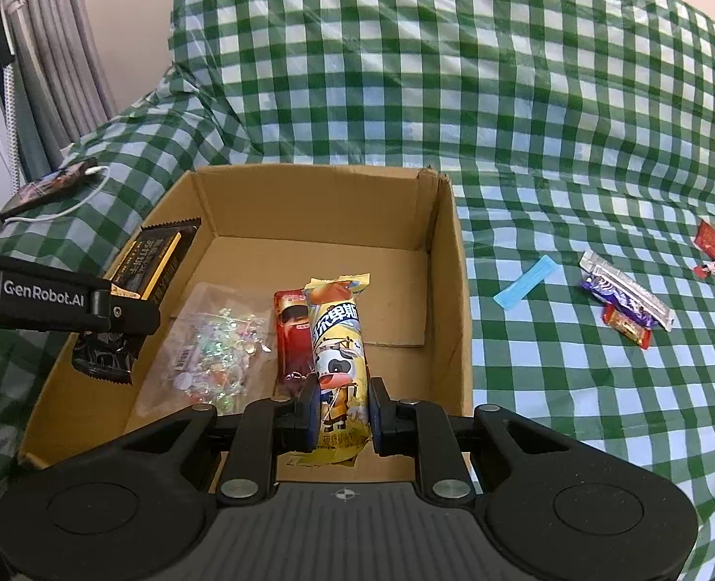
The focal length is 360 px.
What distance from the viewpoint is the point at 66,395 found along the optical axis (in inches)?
7.63

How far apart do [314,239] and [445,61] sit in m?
0.345

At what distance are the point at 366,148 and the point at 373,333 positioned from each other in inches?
14.02

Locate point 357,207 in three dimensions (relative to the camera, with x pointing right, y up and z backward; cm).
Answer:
(0.0, 8.7, -36.9)

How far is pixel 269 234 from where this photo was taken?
0.414 m

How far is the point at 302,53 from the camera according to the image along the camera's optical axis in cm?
47.6

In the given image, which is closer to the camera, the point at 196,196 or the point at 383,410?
the point at 383,410

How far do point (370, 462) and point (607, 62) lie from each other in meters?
0.660

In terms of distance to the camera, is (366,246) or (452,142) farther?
(452,142)

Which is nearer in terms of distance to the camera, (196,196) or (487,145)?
(196,196)

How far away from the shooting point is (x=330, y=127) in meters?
0.544

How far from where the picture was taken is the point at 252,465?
0.204 ft

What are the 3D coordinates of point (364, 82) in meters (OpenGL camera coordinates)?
(0.013, 0.326, -0.495)

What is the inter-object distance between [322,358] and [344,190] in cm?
25.2

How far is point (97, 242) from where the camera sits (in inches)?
12.51

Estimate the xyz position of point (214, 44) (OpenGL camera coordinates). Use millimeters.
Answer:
(-238, 420, -470)

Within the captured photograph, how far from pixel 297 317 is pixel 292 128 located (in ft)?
1.241

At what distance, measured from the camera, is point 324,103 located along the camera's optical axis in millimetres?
522

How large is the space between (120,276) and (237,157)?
1.454 ft

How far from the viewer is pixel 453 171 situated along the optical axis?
1.741ft

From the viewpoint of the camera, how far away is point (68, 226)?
0.940ft

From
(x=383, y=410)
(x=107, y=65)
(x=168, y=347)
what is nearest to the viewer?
(x=383, y=410)

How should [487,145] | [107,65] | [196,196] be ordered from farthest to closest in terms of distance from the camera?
[107,65] > [487,145] > [196,196]
